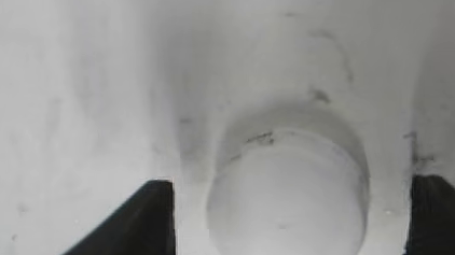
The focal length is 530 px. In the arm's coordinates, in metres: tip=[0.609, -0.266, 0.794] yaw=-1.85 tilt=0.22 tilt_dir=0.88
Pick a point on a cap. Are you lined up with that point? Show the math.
Cap: pixel (287, 210)
Where the gripper would land: (295, 208)
Offset right in the image: about -0.003 m
Offset up in the image: about -0.001 m
Image right, in the arm's axes = (cos(yaw), sin(yaw)) = (cos(-1.85), sin(-1.85)) = (-0.276, -0.961)
Image up, in the arm's axes = (-sin(yaw), cos(yaw)) = (0.961, -0.276)
Move = offset right * image right + offset up * image up = -0.003 * (-0.276, -0.961) + (-0.001) * (0.961, -0.276) = (0.000, 0.003) m
Goal = tip + move = (0.609, -0.266) + (0.000, 0.003) = (0.609, -0.263) m
Distance to move = sqrt(0.000^2 + 0.003^2) = 0.003 m
Lined up (within 0.02 m)? 0.003 < 0.02, so yes
